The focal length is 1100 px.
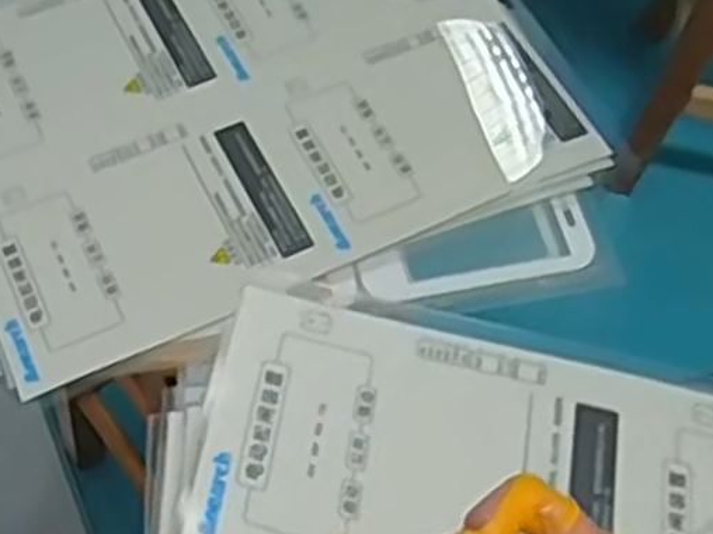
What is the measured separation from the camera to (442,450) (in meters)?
0.489

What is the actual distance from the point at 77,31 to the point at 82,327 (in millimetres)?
216

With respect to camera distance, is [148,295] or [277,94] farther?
[277,94]

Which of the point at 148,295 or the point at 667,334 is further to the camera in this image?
the point at 667,334

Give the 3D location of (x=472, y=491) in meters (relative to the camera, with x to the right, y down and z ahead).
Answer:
(0.049, 0.096, 0.479)

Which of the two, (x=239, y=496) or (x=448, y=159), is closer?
(x=239, y=496)

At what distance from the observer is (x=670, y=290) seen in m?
1.475

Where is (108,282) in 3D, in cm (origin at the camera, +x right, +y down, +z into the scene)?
(-13.9, 0.9, 60.8)

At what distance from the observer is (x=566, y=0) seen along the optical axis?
1.669 meters

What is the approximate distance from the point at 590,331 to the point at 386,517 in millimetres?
1041

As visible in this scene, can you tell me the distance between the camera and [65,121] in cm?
66.0

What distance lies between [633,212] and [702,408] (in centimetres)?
94.1

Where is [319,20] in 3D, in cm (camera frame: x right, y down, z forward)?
(-2.4, -16.1, 71.0)

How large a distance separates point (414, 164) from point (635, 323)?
0.889 metres

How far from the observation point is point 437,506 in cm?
47.1

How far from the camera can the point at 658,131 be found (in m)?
1.313

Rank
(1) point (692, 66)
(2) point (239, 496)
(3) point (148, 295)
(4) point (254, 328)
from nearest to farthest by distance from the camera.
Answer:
(2) point (239, 496)
(4) point (254, 328)
(3) point (148, 295)
(1) point (692, 66)

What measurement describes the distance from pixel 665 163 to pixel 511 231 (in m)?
0.860

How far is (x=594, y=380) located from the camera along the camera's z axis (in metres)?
0.519

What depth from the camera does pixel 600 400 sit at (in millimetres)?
519

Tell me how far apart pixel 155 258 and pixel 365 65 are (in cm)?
19.0

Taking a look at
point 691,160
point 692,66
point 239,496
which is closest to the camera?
point 239,496

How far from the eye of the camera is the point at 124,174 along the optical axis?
2.108 ft
